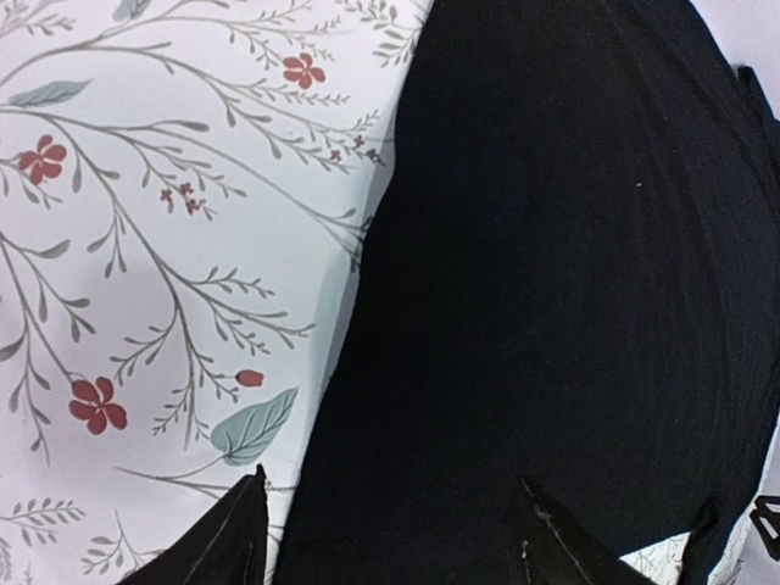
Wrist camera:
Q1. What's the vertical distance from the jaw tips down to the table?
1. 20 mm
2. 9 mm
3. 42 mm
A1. 3.

